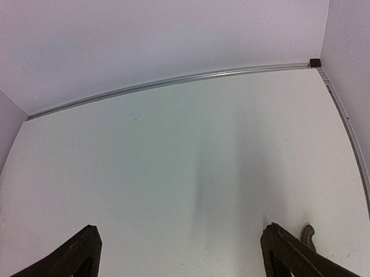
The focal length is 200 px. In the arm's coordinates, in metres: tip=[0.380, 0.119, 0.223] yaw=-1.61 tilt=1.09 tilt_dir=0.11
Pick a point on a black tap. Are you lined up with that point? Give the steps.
Black tap: pixel (308, 235)
Where the gripper would land if lowered vertically: (223, 251)
Gap right in the picture ≈ 0.134 m
Gap up in the picture ≈ -0.001 m
Picture right, in the arm's axes = (cos(yaw), sin(yaw)) = (cos(-1.61), sin(-1.61)) = (-0.039, -0.999)
Picture up, in the arm's axes = (-sin(yaw), cos(yaw)) = (0.999, -0.039)
Move = gap right × picture right + gap up × picture up = 0.134 × (-0.039, -0.999) + (-0.001) × (0.999, -0.039) = (-0.006, -0.134) m
New position = tip + move = (0.380, 0.119) + (-0.006, -0.134) = (0.374, -0.015) m
Distance to move = √((-0.006)² + (-0.134)²) = 0.134 m
Lined up (within 0.02 m)? 0.134 ≥ 0.02, so no
